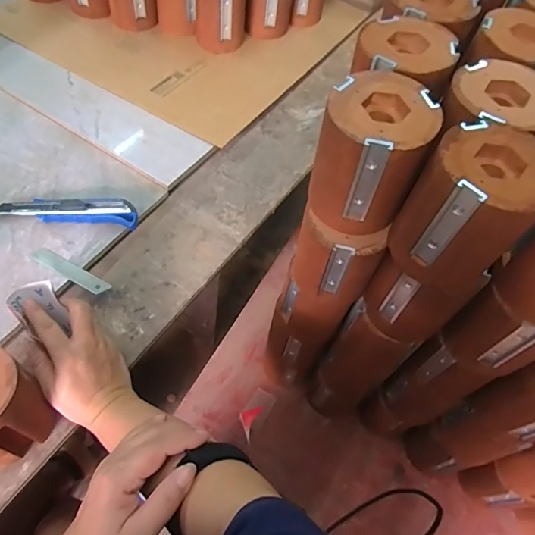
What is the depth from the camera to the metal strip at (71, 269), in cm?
51.4
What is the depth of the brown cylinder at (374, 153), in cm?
35.4
